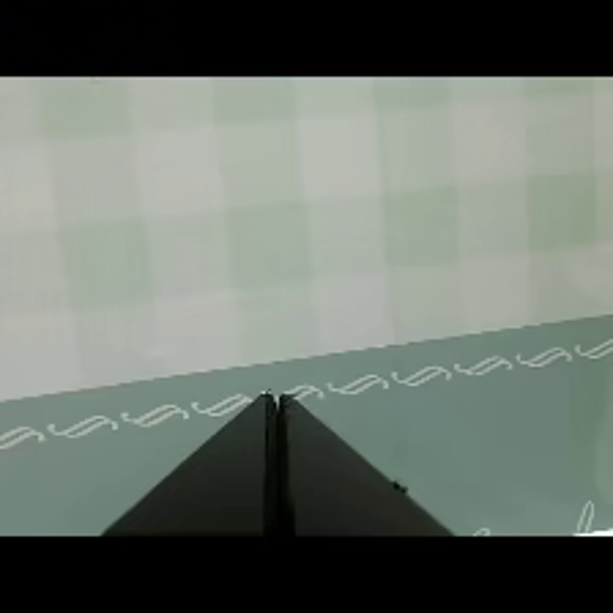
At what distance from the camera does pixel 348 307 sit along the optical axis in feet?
1.107

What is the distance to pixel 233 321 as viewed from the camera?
329 millimetres

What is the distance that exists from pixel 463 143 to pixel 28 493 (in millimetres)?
280

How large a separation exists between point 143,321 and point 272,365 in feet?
0.222

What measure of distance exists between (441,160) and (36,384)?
0.230 m

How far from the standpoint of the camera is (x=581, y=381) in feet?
1.196

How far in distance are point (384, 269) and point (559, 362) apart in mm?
114

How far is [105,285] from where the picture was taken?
1.039 feet

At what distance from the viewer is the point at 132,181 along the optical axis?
31.2cm

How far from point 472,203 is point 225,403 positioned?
0.536 feet

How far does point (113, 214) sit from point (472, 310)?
0.190 m

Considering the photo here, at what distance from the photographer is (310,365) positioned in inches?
13.32

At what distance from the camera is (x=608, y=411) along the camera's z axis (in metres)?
0.370

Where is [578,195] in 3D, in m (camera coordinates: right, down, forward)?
(0.156, -0.065, 0.349)

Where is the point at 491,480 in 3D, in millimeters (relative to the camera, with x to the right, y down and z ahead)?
(114, 90, 363)

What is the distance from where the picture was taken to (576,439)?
36.9 centimetres

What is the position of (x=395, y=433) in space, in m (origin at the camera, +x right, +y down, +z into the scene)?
(0.059, 0.062, 0.351)

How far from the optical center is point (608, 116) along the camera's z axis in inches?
13.63
